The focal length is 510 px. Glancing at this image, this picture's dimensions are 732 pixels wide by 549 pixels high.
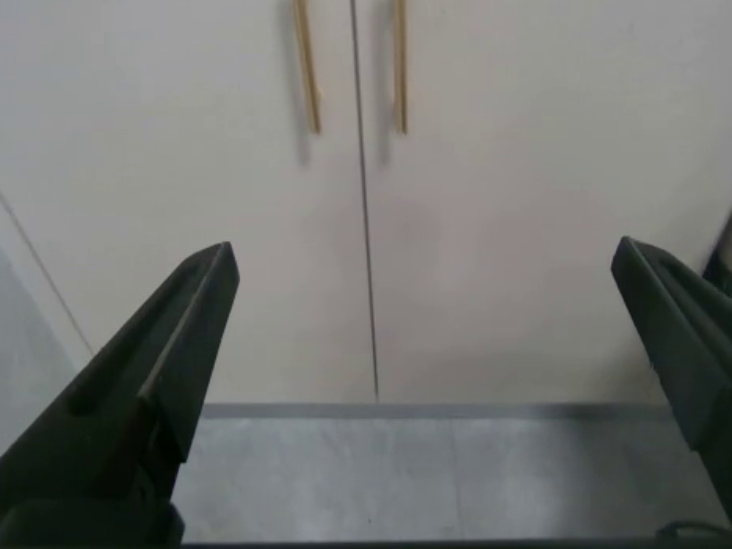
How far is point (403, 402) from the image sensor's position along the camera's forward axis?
2.529 ft

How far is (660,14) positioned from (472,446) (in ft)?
2.11

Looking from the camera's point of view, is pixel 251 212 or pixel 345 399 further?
pixel 345 399

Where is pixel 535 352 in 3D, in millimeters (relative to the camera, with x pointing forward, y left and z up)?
(691, -232, -108)

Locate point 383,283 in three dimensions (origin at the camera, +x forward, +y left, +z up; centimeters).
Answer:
(62.8, -2.0, -1.1)

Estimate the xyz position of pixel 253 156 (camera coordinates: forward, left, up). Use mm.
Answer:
(532, 117, 121)

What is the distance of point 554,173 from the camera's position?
0.53 meters

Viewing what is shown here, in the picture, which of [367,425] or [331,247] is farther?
[367,425]

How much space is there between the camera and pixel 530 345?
2.249 ft

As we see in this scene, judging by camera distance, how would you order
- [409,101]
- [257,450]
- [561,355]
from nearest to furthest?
[409,101], [561,355], [257,450]

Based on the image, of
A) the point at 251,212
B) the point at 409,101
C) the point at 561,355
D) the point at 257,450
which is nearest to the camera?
the point at 409,101

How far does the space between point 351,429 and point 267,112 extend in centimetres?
55.2

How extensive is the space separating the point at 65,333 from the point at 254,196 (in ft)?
1.19

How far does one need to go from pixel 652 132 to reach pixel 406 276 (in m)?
0.30

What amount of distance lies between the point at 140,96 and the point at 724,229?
2.139 feet

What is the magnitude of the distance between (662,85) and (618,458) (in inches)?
22.89

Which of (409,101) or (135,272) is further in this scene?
(135,272)

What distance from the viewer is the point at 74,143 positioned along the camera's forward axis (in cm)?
53.5

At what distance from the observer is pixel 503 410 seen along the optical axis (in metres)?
0.84

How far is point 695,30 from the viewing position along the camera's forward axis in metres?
0.43

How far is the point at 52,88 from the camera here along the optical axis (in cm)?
50.1

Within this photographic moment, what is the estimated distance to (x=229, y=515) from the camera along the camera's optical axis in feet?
2.48

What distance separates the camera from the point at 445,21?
44.4cm
